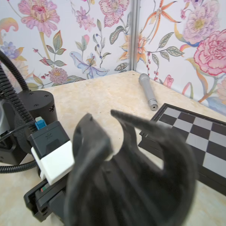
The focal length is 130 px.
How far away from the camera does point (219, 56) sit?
15.47 inches

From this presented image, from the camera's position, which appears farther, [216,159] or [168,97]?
[168,97]

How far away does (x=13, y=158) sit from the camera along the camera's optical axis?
0.212 metres

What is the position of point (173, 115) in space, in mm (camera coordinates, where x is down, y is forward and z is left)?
(4, 341, -159)

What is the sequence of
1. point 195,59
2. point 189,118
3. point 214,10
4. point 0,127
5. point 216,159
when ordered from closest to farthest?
point 0,127
point 216,159
point 189,118
point 214,10
point 195,59

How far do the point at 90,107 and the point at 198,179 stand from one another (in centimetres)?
34.5

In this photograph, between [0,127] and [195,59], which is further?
[195,59]

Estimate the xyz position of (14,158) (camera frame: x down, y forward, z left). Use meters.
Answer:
(0.073, 0.215, 0.169)

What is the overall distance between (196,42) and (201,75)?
108mm

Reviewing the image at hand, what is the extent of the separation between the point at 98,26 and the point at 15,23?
35.4cm

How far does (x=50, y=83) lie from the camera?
0.647 m

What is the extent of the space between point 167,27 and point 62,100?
1.684ft

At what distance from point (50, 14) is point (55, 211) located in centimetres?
65.1

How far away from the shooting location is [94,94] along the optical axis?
20.77 inches

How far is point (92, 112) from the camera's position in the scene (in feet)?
1.394

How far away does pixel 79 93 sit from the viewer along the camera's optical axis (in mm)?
536

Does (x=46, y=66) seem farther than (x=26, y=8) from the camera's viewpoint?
Yes

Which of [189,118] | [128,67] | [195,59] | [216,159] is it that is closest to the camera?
[216,159]

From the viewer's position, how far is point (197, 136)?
0.283 m

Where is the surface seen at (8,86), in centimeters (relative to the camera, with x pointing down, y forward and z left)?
(-2.7, 13.6, 11.7)

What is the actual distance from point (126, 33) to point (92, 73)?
27.6cm

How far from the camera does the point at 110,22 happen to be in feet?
2.060

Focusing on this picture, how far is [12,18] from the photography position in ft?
1.555
